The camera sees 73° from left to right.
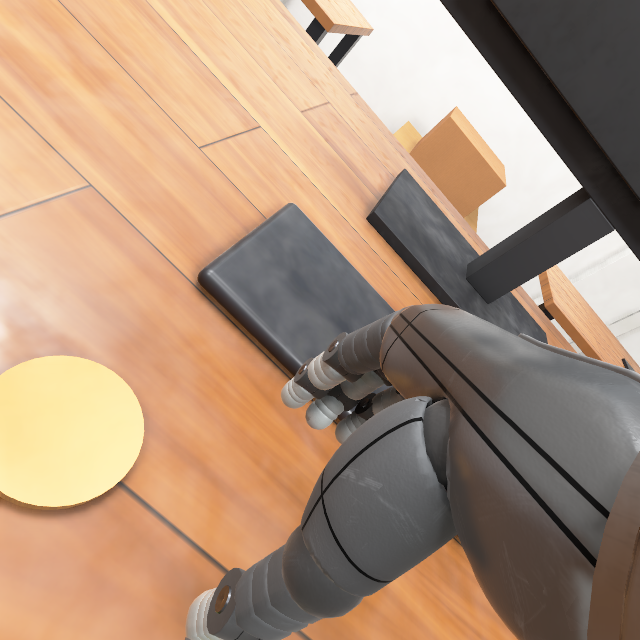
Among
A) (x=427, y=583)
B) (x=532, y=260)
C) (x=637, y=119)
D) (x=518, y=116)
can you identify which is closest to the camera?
(x=427, y=583)

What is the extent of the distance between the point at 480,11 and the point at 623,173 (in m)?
0.268

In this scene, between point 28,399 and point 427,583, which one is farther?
point 427,583

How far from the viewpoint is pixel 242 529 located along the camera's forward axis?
250mm

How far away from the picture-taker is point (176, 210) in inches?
13.79

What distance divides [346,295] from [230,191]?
151mm

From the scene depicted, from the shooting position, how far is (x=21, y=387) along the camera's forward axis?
0.676 feet

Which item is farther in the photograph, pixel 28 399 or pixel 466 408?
pixel 28 399

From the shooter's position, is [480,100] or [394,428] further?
[480,100]

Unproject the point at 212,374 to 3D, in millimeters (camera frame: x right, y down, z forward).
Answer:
(-73, 37, 292)

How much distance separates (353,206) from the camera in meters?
0.593

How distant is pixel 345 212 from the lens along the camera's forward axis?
566 millimetres

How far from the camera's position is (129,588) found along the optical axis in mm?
199

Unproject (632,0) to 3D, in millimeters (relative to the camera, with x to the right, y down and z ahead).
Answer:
(334, -342, 458)

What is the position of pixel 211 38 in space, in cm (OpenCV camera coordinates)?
(-14.2, -36.9, 56.1)

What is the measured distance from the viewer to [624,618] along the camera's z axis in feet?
0.122

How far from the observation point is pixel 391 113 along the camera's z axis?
2805 millimetres

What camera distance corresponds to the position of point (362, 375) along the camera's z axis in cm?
15.1

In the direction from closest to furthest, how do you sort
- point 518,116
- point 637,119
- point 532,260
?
point 637,119 < point 532,260 < point 518,116

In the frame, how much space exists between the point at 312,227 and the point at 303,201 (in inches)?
2.75

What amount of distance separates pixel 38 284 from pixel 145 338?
65 mm

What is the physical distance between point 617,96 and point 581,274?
281.6cm

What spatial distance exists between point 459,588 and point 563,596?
0.363 metres
